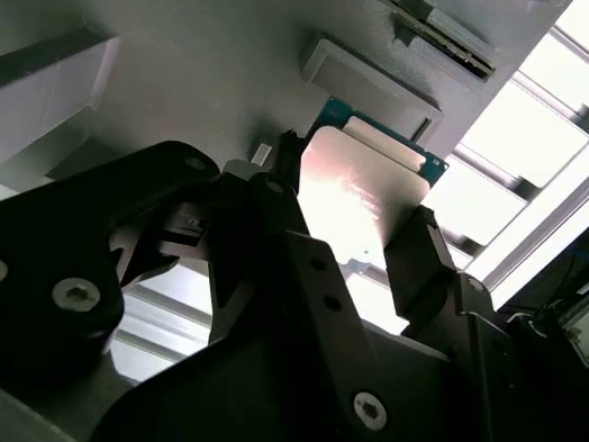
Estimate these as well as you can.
**Distance from camera to pixel (x=419, y=134): does it exceed 10 centimeters? Yes or no?**
Yes.

**distance from camera to pixel (x=450, y=59)?**
Around 15.0 centimeters.

**Estimate the camera's range to pixel (x=93, y=152).**
Close to 19.4 centimeters.

**Need the closer of pixel (x=118, y=90) and pixel (x=165, y=300) to the camera.**
Should be pixel (x=118, y=90).

**What distance separates pixel (x=246, y=164) from the camera?**
The camera is 13.0 centimeters from pixel (x=246, y=164).

**Quick one: depth of pixel (x=283, y=125)?**
About 18.9 centimeters from the camera.

**Please compute the straight-line distance between pixel (x=450, y=59) and pixel (x=246, y=164).**
I get 8.0 centimeters.

